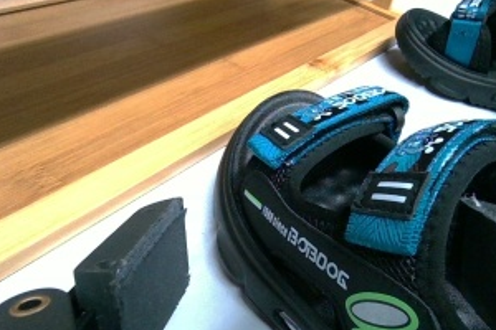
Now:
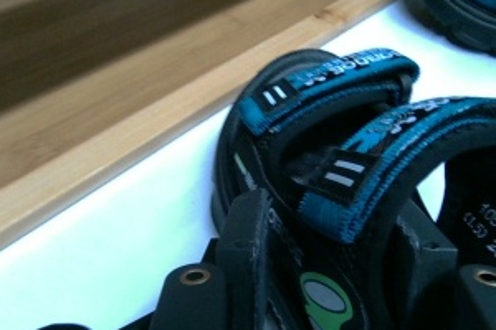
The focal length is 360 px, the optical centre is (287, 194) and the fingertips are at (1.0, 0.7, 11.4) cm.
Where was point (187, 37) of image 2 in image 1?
[190, 78]
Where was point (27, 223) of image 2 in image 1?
[33, 251]
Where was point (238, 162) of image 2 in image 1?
[250, 198]
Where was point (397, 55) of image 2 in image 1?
[389, 91]
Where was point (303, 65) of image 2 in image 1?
[293, 104]
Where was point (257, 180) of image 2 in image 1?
[278, 213]
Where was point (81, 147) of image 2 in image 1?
[88, 178]
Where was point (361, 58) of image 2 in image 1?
[358, 94]
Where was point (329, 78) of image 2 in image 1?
[335, 113]
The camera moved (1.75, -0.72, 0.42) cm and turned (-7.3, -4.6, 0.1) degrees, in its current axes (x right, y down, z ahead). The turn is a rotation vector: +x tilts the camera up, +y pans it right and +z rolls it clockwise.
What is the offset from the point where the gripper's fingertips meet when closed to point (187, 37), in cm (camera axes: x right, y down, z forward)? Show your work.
Same point in image 1: (190, 78)
Lens distortion: small
Corrected for the turn = (190, 78) rotated by (7.3, 4.6, -0.1) degrees = (216, 28)
Disparity in x = 216 - 187 = 29 px
Pixels from centre = 216 - 287 = -71 px
Depth = (focal length × move right - pixels from centre × move ahead) / disparity = (360 × 1.75 - (-71) × 0.42) / 29 = (630 - (-29.82)) / 29 = 659.82 / 29 = 22.8 cm
Right of the camera ≈ -6.4 cm
Down from the camera ≈ -10.1 cm
Offset = (right, down, depth) - fingertips = (-6.4, -10.1, 22.8) - (1.0, 0.7, 11.4) = (-7.4, -10.8, 11.4) cm
Between the fingers? no
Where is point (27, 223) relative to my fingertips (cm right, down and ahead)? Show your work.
Same point in image 1: (33, 251)
Lens distortion: small
Corrected for the turn = (33, 251) rotated by (7.3, 4.6, -0.1) degrees = (77, 203)
Disparity in x = 77 - 27 = 50 px
Pixels from centre = 77 - 287 = -210 px
Depth = (focal length × move right - pixels from centre × move ahead) / disparity = (360 × 1.75 - (-210) × 0.42) / 50 = (630 - (-88.2)) / 50 = 718.2 / 50 = 14.4 cm
Right of the camera = (x - centre x) × depth / focal length = (27 - 287) × 14.4 / 360 = -10.4 cm
Down from the camera = (y - centre y) × depth / focal length = (223 - 194) × 14.4 / 360 = 1.2 cm
Offset = (right, down, depth) - fingertips = (-10.4, 1.2, 14.4) - (1.0, 0.7, 11.4) = (-11.4, 0.5, 3.0) cm
Between the fingers? no
